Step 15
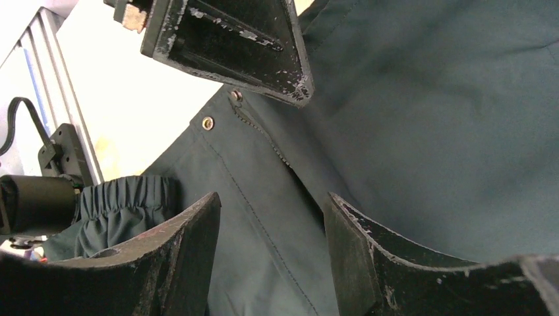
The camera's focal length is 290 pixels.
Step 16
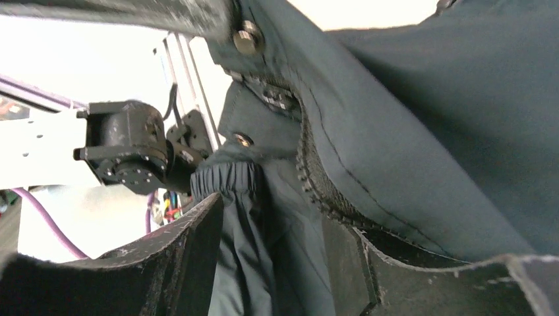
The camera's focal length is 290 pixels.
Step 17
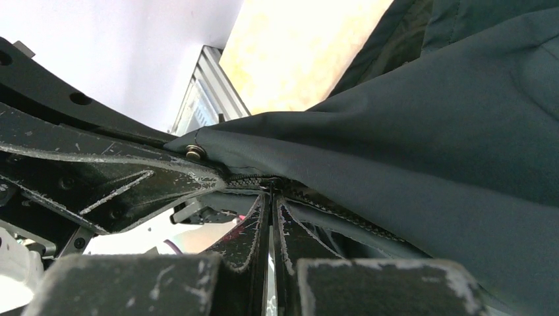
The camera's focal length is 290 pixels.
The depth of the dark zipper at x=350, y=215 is 14.5 centimetres.
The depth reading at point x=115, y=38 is 47.6 centimetres.
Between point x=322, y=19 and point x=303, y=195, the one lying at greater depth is point x=322, y=19.
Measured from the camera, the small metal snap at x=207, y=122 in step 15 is 23.0 centimetres away.
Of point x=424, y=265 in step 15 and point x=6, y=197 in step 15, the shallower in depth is point x=424, y=265 in step 15.
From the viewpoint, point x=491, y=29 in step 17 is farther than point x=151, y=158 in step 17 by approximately 6.9 centimetres.
